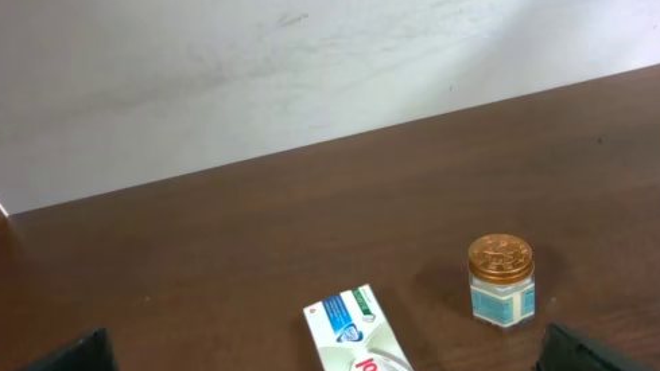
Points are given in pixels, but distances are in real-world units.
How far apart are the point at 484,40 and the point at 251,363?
1.598 feet

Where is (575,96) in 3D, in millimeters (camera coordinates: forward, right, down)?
(569, 321, -117)

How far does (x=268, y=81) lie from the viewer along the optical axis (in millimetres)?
600

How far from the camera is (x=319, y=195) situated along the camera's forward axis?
505 mm

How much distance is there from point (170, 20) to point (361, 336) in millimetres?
479

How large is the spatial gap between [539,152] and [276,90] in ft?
1.122

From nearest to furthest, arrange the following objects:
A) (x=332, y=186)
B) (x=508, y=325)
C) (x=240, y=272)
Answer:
(x=508, y=325)
(x=240, y=272)
(x=332, y=186)

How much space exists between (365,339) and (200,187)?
15.95 inches

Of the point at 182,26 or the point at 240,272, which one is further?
the point at 182,26

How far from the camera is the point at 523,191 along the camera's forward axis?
41.7 centimetres

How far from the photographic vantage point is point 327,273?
0.383 m

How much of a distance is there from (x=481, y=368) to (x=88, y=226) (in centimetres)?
52.9

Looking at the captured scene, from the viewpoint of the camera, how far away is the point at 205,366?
32.4 centimetres

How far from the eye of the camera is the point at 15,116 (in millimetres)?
623

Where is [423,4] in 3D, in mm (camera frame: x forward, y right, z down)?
(555, 118, -229)

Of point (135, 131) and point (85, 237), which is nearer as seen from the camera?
point (85, 237)

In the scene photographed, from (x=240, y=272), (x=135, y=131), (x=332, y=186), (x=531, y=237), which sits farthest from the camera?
(x=135, y=131)

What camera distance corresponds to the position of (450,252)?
369mm

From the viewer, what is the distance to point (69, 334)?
397mm

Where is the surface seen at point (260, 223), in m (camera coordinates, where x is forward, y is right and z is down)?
(0.484, -0.076, 0.043)

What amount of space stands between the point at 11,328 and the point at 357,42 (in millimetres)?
505

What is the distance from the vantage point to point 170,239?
0.502m

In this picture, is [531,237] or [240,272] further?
[240,272]
